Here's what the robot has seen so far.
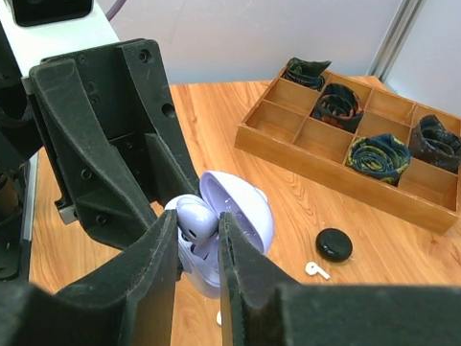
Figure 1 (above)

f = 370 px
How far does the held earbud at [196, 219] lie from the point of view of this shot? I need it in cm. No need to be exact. 16 cm
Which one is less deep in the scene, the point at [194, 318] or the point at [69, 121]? the point at [69, 121]
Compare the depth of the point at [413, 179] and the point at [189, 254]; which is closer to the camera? the point at [189, 254]
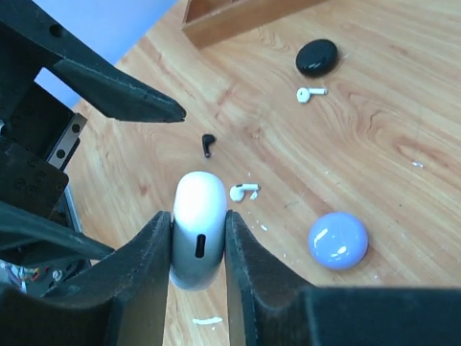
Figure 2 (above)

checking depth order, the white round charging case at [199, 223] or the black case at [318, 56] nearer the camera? the white round charging case
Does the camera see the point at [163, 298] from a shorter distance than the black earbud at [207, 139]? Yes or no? yes
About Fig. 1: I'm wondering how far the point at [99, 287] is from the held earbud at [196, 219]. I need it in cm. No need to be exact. 8 cm
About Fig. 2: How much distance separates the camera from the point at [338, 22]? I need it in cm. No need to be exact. 47 cm
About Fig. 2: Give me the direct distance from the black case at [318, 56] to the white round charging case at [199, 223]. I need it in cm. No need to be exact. 35 cm
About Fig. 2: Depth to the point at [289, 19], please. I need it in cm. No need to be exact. 52 cm
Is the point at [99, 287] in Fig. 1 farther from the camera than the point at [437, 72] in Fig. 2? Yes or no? no
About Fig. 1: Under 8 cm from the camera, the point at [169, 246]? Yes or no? no
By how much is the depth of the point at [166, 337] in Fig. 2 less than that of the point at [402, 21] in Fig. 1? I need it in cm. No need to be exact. 42 cm
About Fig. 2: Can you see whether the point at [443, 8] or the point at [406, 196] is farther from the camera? the point at [443, 8]
